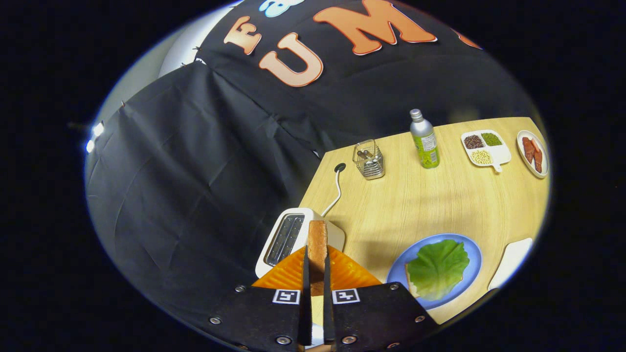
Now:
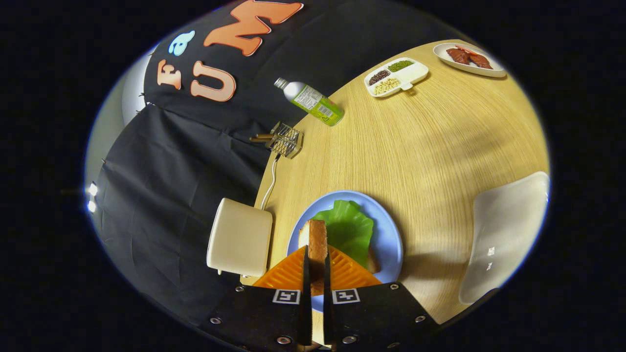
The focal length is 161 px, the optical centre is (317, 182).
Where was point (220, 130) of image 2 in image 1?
[269, 114]
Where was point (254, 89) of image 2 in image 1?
[335, 88]
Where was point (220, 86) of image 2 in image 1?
[300, 69]
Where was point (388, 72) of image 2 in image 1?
[482, 142]
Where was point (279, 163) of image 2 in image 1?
[342, 176]
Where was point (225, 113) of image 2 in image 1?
[283, 98]
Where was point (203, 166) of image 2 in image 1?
[238, 147]
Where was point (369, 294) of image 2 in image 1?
on the gripper
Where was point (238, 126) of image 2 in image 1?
[290, 116]
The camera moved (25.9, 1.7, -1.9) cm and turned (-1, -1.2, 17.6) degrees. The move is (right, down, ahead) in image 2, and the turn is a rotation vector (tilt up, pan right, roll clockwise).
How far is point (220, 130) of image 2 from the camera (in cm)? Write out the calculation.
Same point in image 1: (269, 114)
Lens distortion: too large to triangulate
Estimated depth ≈ 94.1 cm
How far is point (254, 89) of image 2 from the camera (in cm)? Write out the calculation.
Same point in image 1: (335, 88)
Lens distortion: too large to triangulate
Estimated depth ≈ 60.1 cm
